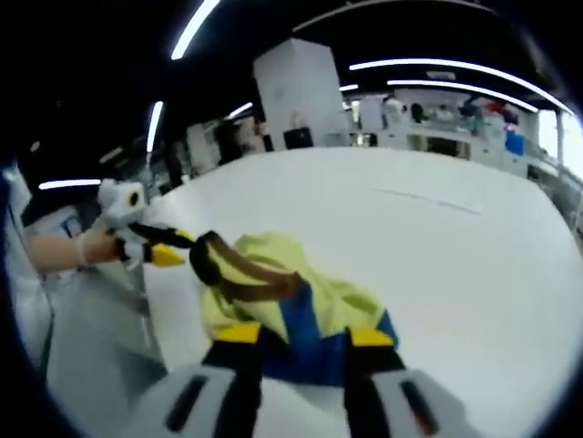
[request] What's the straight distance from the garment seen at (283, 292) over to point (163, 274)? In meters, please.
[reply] 0.332 m
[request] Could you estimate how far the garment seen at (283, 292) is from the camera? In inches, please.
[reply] 7.1 in
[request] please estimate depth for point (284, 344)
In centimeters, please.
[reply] 16.4 cm
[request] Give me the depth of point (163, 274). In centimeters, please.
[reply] 34.1 cm
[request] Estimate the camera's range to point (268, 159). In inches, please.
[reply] 49.4 in
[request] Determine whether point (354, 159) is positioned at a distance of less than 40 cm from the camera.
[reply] No
